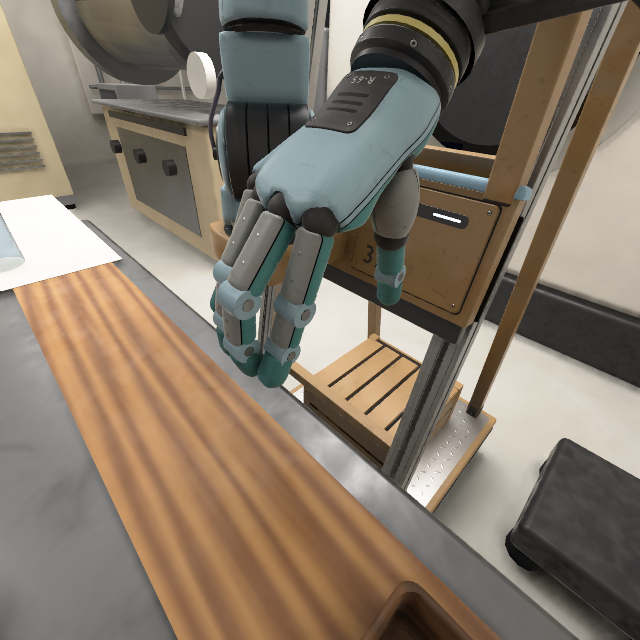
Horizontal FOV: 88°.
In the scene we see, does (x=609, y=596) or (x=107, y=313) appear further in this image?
(x=609, y=596)

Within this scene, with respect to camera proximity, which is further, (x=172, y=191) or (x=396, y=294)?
(x=172, y=191)

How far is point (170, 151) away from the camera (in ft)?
6.698

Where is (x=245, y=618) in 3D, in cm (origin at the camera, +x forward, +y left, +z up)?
(22.1, 5.0, -19.9)

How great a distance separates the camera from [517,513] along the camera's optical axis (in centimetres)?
101.2

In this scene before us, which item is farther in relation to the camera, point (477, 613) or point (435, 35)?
point (477, 613)

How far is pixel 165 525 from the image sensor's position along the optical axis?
26.5 cm

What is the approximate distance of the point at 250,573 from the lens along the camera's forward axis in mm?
241

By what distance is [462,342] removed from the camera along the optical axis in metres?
0.476

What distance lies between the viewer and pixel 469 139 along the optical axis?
60.28 inches

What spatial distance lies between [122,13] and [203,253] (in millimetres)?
1342

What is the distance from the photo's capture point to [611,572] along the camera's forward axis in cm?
76.7

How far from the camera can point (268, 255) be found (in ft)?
0.511

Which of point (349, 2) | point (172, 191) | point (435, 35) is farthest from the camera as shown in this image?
point (172, 191)

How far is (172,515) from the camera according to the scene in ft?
0.889

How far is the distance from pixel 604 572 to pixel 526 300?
0.656 meters

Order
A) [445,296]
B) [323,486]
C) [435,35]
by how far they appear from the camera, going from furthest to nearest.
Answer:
1. [445,296]
2. [323,486]
3. [435,35]

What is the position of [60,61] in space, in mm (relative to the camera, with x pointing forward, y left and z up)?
(3987, 3121, 3109)

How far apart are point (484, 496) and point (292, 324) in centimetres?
117.5

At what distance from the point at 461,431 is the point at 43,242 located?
3.920 feet

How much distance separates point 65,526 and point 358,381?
31.03 inches

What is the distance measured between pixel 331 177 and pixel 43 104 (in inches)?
226.86

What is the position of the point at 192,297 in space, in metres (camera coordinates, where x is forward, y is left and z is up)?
(1.936, 0.745, 0.131)
